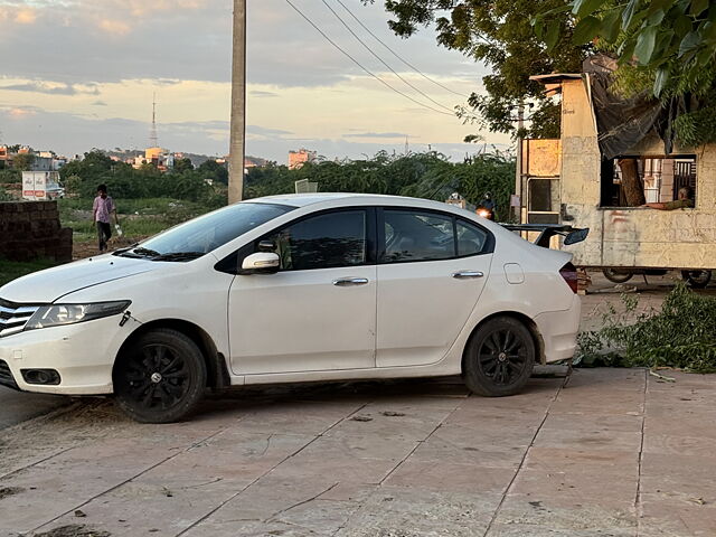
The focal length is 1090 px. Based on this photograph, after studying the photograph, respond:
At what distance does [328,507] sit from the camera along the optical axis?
18.8 feet

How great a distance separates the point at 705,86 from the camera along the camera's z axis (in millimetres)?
15258

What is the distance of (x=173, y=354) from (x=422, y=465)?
2062 millimetres

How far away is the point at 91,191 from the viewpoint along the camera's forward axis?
2028 inches

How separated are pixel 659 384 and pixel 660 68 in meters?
5.31

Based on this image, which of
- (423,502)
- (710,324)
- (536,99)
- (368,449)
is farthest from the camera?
(536,99)

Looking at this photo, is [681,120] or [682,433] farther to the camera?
[681,120]

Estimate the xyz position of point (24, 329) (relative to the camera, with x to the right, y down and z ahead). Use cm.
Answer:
(-227, 42, 744)

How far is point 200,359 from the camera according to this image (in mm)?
7688

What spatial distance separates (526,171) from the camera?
66.6 ft

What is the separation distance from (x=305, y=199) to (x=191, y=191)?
44800 mm

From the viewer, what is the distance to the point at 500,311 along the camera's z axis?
871 centimetres

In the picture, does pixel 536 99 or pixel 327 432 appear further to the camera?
pixel 536 99

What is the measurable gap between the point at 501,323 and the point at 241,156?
34.5 feet

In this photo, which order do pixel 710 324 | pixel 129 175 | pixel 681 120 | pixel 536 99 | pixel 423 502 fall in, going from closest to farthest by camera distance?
pixel 423 502
pixel 710 324
pixel 681 120
pixel 536 99
pixel 129 175

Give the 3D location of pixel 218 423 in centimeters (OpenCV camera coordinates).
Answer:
(-99, 110, 777)

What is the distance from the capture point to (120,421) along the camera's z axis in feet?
25.5

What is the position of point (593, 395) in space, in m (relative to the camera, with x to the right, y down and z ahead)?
(1.94, 1.05, 9.00)

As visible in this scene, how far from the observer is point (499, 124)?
27891 mm

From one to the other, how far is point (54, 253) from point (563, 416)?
50.7ft

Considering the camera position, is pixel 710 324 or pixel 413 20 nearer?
pixel 710 324

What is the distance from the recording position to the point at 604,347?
11680mm

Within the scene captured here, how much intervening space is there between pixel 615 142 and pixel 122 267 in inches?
452
